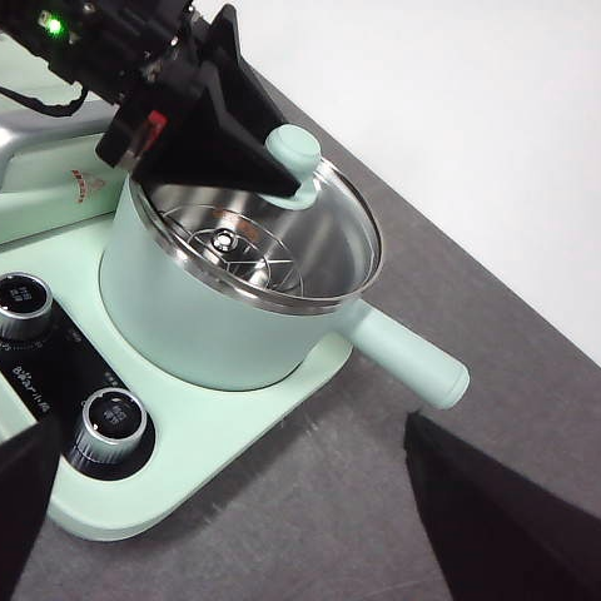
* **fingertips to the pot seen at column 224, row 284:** 0.16 meters
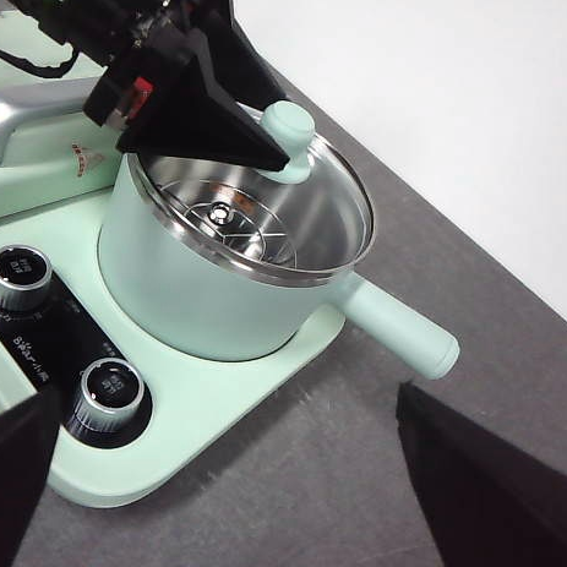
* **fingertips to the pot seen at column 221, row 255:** 0.16 meters
